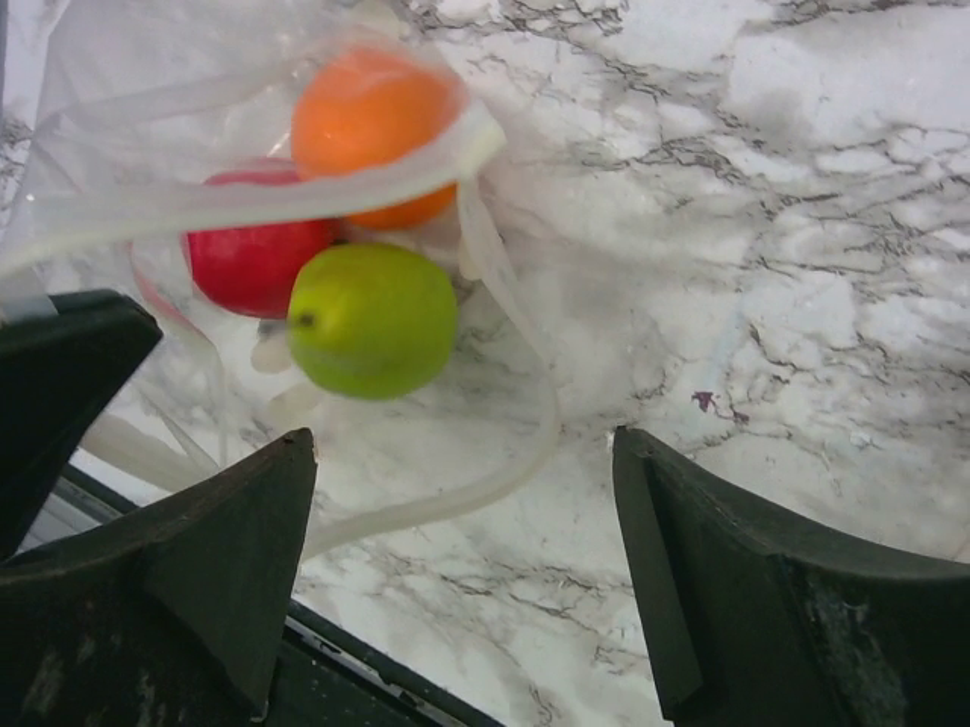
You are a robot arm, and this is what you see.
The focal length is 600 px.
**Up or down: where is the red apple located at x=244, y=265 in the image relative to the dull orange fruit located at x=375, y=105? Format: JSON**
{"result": "down"}

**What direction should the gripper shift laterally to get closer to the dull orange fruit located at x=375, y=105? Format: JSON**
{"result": "left"}

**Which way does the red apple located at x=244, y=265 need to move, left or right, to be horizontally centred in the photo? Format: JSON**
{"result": "right"}

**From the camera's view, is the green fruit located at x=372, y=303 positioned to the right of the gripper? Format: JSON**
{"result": false}

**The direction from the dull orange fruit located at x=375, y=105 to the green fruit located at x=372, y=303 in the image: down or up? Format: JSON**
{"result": "down"}

